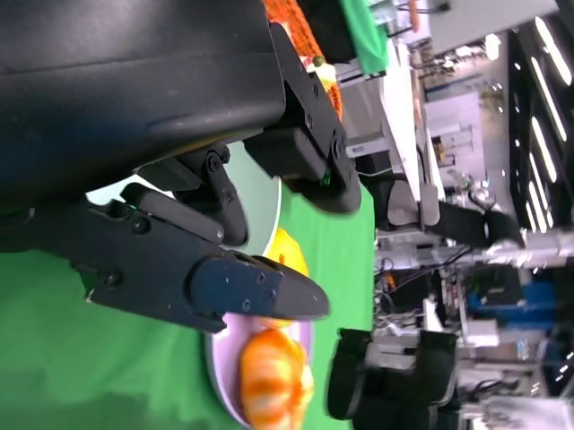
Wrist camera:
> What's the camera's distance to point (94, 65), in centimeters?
6.1 centimeters
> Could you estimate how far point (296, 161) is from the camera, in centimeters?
13.2 centimeters
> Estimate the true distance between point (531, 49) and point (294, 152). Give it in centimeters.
622.0 centimeters
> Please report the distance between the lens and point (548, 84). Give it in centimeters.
496.2 centimeters
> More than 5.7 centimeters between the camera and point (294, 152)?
yes
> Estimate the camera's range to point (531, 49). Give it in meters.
4.847 meters
